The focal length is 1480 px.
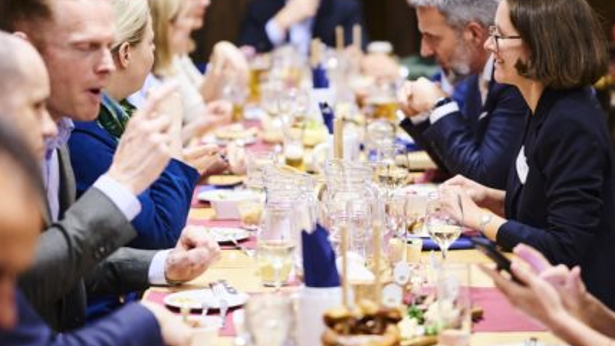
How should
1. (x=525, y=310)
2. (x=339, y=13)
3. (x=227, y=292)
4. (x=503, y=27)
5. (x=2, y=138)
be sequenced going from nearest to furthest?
(x=2, y=138) < (x=525, y=310) < (x=227, y=292) < (x=503, y=27) < (x=339, y=13)

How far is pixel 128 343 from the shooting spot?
266cm

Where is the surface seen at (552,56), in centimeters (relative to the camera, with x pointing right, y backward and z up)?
(66, -396, 31)

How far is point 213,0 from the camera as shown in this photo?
10997mm

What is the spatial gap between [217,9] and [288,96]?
15.9 ft

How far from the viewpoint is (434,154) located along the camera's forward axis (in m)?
5.15

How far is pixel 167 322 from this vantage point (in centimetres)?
273

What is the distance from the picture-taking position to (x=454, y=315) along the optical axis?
9.45 ft

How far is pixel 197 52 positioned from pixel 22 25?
23.0 feet

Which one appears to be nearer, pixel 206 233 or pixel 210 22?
pixel 206 233

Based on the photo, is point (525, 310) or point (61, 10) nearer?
point (525, 310)

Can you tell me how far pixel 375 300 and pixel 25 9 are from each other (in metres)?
1.14

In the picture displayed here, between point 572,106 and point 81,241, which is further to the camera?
point 572,106

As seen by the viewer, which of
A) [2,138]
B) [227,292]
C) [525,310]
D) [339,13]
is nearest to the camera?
[2,138]

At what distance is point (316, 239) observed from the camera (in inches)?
113

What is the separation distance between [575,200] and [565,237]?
10 centimetres

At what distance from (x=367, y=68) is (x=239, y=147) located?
2485 millimetres

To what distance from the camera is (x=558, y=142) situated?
3.89m

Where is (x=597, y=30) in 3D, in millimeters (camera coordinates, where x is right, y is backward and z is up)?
(783, -3990, 385)

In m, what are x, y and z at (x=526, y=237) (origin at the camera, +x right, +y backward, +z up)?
(0.57, -3.86, -0.17)

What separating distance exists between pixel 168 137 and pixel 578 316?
0.92 metres

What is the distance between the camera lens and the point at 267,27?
350 inches

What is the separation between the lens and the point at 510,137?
474cm
